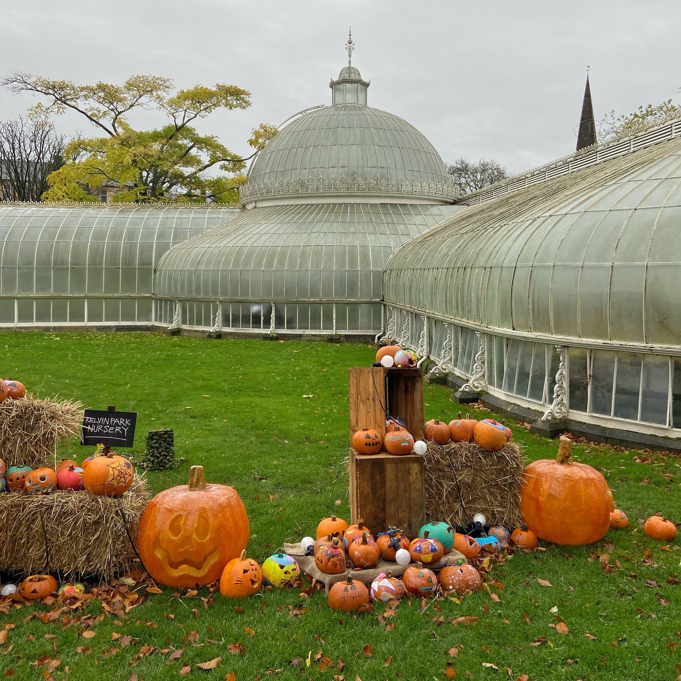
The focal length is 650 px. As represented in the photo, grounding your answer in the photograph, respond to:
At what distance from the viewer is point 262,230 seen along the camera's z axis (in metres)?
30.0

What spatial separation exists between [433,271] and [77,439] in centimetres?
1133

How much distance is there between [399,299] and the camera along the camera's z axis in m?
24.2

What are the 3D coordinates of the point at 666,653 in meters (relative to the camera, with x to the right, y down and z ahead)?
(2.59, 2.49, 5.14)

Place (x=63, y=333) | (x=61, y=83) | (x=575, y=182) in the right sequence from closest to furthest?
1. (x=575, y=182)
2. (x=63, y=333)
3. (x=61, y=83)

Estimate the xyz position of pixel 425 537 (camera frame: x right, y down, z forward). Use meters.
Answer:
(0.87, 2.03, 6.66)

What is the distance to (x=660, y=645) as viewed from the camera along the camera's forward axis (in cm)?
525

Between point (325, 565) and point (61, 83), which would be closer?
point (325, 565)

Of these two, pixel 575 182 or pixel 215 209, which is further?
pixel 215 209

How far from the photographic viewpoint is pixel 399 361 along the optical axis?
759 cm

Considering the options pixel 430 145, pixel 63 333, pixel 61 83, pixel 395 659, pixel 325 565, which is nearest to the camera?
pixel 395 659

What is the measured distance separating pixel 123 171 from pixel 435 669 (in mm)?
41888

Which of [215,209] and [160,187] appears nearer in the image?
[215,209]

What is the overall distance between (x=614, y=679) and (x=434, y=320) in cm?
1548

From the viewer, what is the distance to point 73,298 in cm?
3120

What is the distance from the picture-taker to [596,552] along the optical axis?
279 inches

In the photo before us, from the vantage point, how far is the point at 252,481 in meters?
9.71

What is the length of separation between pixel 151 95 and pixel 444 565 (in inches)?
1763

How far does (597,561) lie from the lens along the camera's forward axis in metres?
6.85

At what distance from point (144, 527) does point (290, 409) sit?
8127 millimetres

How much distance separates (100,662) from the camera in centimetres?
527

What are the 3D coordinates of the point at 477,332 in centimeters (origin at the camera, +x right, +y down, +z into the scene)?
(324, -19, 1530)

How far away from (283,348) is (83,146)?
26.7 meters
